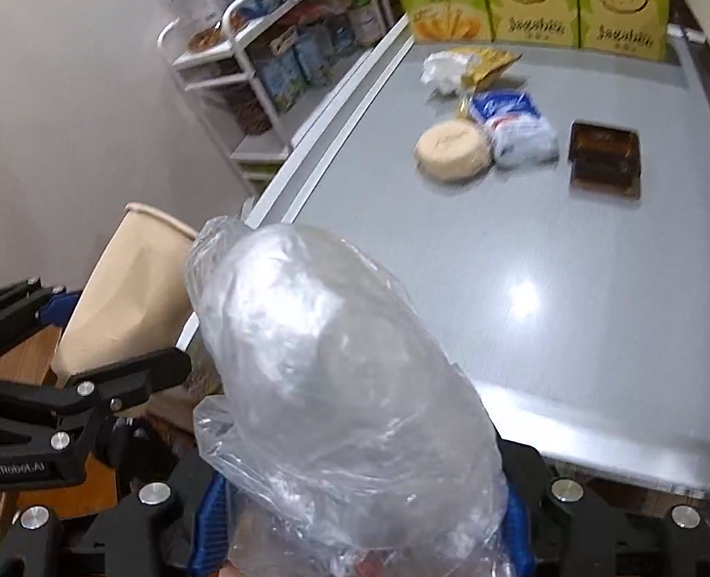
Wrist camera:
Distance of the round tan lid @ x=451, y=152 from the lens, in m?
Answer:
0.304 meters, roughly.
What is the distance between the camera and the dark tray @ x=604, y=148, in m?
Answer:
Maybe 0.268 meters.
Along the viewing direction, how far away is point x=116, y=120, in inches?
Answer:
I'd estimate 25.1 inches.
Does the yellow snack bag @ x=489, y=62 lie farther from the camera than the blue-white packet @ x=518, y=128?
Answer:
Yes
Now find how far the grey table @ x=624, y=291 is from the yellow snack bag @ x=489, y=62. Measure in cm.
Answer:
It's about 24.7 centimeters.
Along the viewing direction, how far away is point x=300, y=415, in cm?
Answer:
Roughly 7.6 centimeters from the viewpoint.
